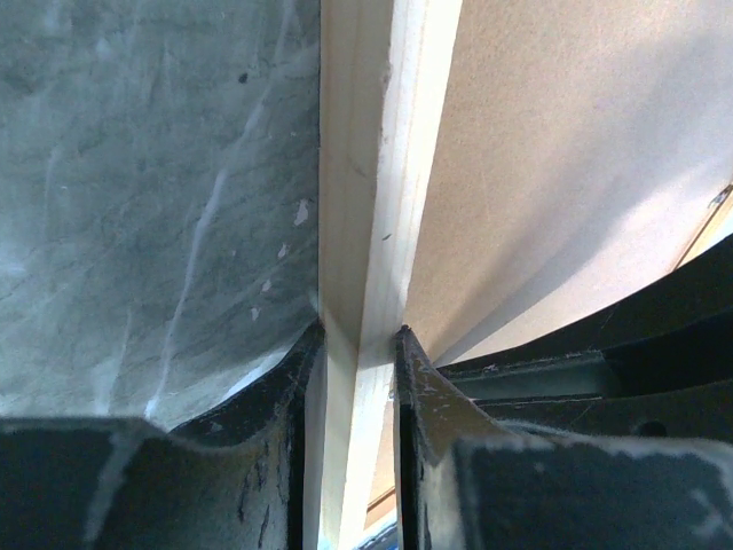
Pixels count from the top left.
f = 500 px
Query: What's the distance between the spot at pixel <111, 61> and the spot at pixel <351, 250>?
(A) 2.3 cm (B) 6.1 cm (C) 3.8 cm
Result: B
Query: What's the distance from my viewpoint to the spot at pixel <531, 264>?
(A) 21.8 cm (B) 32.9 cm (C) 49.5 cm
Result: A
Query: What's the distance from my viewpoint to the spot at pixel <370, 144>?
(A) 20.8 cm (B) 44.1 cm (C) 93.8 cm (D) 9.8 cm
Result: D
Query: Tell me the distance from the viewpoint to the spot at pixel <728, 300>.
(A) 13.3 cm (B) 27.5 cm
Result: A
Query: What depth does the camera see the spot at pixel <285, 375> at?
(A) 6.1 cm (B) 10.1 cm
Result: B
